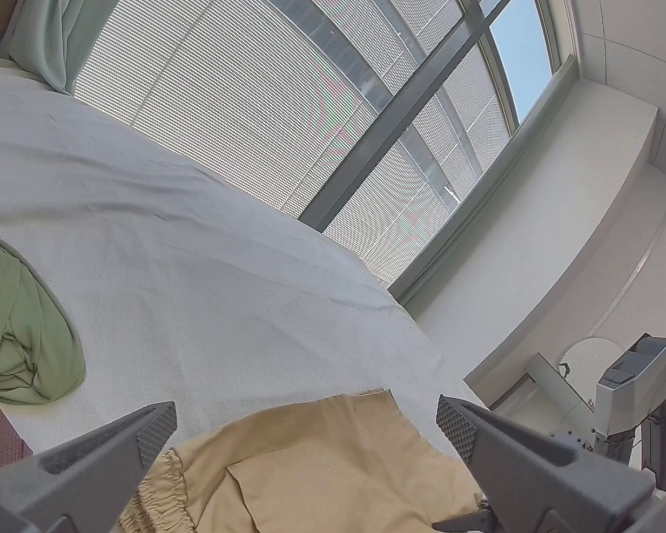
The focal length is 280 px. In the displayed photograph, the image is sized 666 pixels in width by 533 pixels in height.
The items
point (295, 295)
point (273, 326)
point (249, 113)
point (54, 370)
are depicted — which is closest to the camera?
point (54, 370)

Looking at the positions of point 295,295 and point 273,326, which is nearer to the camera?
point 273,326

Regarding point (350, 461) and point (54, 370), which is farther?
point (350, 461)

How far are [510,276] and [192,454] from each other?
2.205 meters

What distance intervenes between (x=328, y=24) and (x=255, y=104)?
50.9 centimetres

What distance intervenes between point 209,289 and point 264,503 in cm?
31.1

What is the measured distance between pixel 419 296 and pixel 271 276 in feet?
5.939

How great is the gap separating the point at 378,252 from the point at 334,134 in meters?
0.891

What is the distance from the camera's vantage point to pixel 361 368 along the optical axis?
21.94 inches

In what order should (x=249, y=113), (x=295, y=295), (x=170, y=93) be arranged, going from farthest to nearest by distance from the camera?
(x=249, y=113) → (x=170, y=93) → (x=295, y=295)

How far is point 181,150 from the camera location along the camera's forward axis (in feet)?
3.339

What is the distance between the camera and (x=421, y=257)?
2.127m

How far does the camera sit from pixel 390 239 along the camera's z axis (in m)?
1.949

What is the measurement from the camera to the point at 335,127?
1354mm

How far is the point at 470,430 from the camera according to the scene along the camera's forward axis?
0.251 feet

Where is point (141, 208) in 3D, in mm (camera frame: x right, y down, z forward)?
(-348, -108, 435)

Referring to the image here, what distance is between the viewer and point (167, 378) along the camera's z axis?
23.6 centimetres

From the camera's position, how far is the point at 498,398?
85.96 inches

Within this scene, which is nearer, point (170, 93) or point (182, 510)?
point (182, 510)

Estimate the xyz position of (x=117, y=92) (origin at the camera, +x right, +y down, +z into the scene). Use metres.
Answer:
(-0.767, -0.642, 0.731)

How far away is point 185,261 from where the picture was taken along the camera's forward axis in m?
0.417

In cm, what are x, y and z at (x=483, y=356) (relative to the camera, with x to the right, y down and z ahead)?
(109.7, 64.4, 186.2)

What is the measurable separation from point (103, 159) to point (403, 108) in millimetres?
1406
